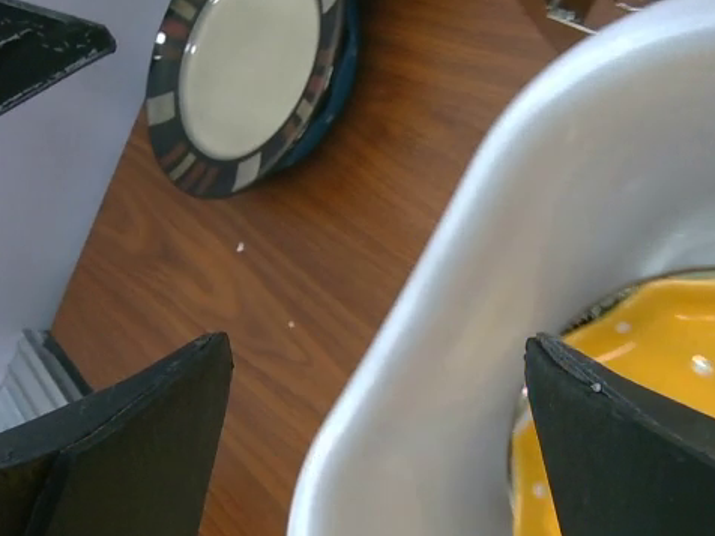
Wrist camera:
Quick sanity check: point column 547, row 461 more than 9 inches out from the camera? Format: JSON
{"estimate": false}
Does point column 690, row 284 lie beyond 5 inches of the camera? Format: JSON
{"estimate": true}
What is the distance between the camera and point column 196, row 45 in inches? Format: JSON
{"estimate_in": 19.8}
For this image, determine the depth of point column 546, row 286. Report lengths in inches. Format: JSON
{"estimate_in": 10.2}
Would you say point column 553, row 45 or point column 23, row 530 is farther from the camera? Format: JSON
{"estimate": "point column 553, row 45"}
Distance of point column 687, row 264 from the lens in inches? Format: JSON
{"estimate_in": 10.8}
